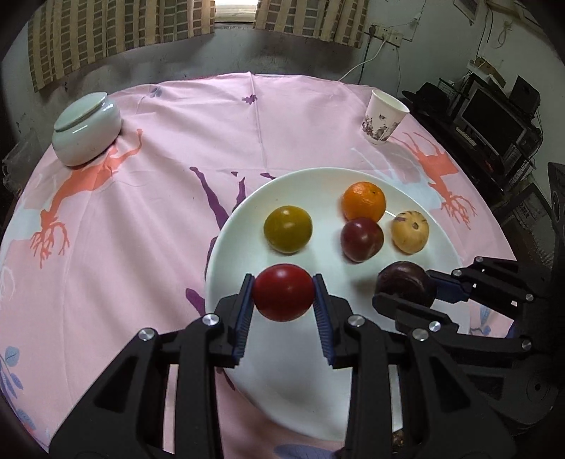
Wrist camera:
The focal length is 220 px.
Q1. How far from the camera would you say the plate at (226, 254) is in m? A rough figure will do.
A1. Around 0.16 m

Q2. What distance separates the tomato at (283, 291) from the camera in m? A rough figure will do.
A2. Around 0.10 m

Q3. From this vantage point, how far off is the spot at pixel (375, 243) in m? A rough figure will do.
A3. Around 0.18 m

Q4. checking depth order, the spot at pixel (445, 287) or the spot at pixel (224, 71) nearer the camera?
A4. The spot at pixel (445, 287)

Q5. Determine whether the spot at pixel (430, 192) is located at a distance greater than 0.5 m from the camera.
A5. No

